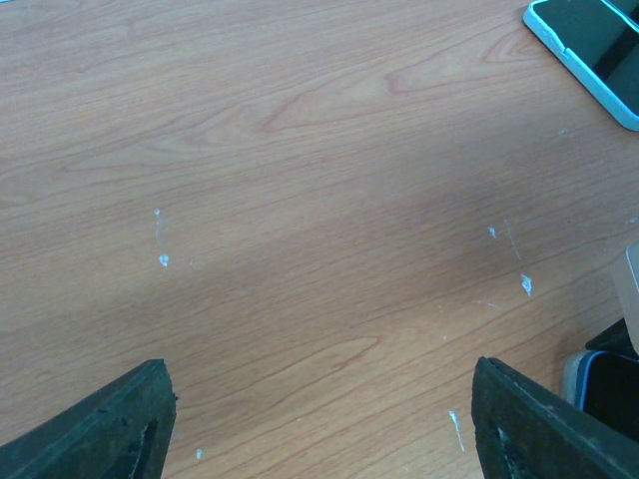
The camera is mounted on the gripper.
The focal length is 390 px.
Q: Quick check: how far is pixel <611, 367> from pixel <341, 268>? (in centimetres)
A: 15.0 cm.
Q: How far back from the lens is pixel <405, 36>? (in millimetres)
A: 335 mm.
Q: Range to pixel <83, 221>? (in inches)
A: 9.5 in.
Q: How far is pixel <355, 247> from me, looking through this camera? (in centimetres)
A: 24.2 cm.
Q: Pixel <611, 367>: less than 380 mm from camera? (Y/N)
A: Y.
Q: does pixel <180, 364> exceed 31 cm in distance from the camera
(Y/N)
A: N.
